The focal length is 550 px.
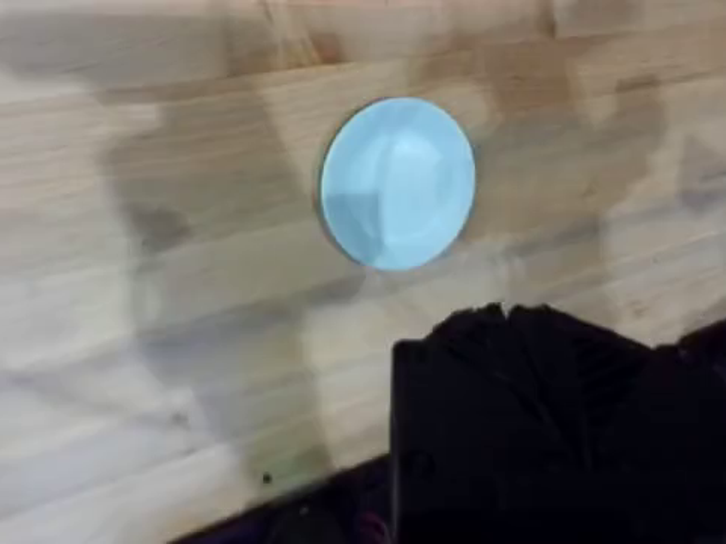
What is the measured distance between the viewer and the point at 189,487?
37.6 centimetres

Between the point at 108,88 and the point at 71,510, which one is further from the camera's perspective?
the point at 71,510

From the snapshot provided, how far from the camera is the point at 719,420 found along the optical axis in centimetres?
13.5

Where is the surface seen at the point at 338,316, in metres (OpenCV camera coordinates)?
(-0.017, 0.031, 0.388)

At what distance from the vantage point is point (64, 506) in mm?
346

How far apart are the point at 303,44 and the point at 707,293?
459mm

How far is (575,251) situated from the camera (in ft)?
1.503

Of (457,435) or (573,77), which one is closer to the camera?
(457,435)

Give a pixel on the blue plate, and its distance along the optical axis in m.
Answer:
(398, 182), 0.375 m

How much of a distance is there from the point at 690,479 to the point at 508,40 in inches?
13.68

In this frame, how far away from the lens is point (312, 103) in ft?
1.132

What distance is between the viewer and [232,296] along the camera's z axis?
0.356 metres

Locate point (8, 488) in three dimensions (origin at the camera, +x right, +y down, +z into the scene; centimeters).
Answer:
(-21.0, 12.9, 33.1)

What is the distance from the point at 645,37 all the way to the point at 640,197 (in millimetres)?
128

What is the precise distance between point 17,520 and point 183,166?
23.6cm

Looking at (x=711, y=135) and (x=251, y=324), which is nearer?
(x=251, y=324)

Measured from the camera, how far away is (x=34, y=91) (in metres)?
0.290

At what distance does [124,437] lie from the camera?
0.351 m
